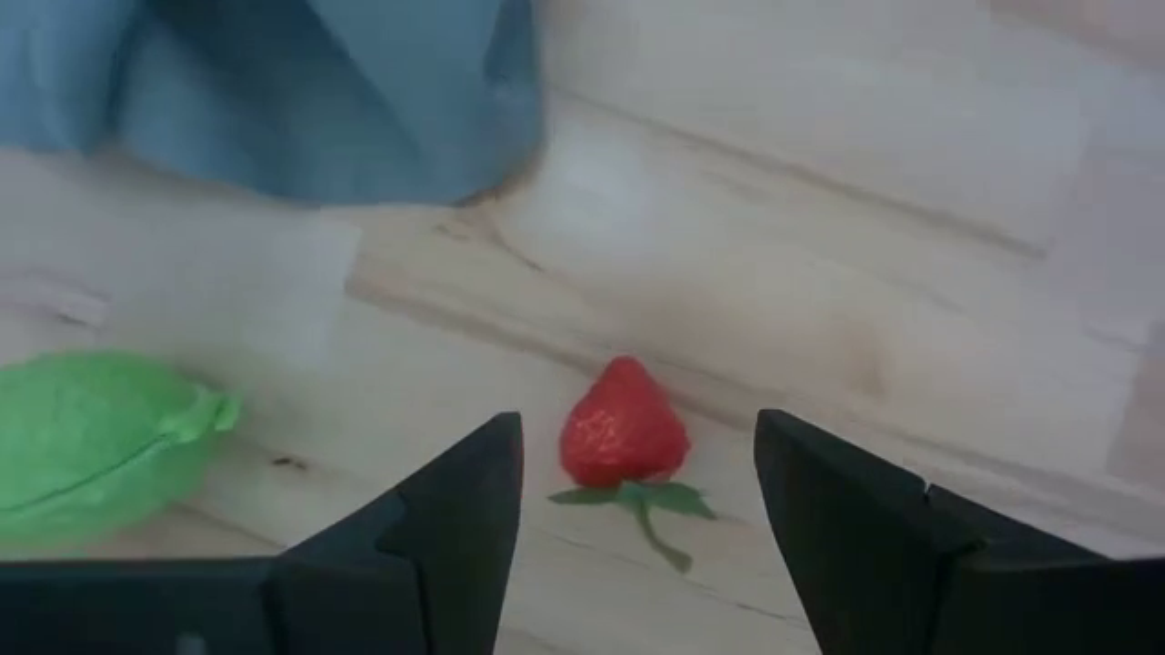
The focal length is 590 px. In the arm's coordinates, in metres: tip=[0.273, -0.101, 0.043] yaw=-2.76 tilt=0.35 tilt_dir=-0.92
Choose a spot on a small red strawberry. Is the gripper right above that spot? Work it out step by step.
Small red strawberry: at (619, 428)
Going straight down, the gripper lands at: (641, 406)
Gap right in the image ~ -0.005 m
Gap up in the image ~ -0.005 m
Image right, in the arm's axes = (cos(yaw), sin(yaw)) = (cos(-2.76), sin(-2.76)) = (-0.928, -0.372)
Image up, in the arm's axes = (-sin(yaw), cos(yaw)) = (0.372, -0.928)
Move = gap right * image right + gap up * image up = -0.005 * (-0.928, -0.372) + (-0.005) * (0.372, -0.928) = (0.003, 0.007) m
Target = tip + move = (0.273, -0.101) + (0.003, 0.007) = (0.276, -0.094) m
Length of the move = sqrt(0.003**2 + 0.007**2) = 0.008 m
Lined up (within 0.02 m)? 0.008 < 0.02, so yes
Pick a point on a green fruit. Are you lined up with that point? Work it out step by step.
Green fruit: at (91, 443)
Going straight down, the gripper lands at: (641, 406)
Gap right in the image ~ -0.126 m
Gap up in the image ~ -0.009 m
Image right, in the arm's axes = (cos(yaw), sin(yaw)) = (cos(-2.76), sin(-2.76)) = (-0.928, -0.372)
Image up, in the arm's axes = (-sin(yaw), cos(yaw)) = (0.372, -0.928)
Move = gap right * image right + gap up * image up = -0.126 * (-0.928, -0.372) + (-0.009) * (0.372, -0.928) = (0.114, 0.055) m
Target = tip + move = (0.273, -0.101) + (0.114, 0.055) = (0.387, -0.046) m
Length of the move = sqrt(0.114**2 + 0.055**2) = 0.127 m
Lined up (within 0.02 m)? 0.127 >= 0.02, so no
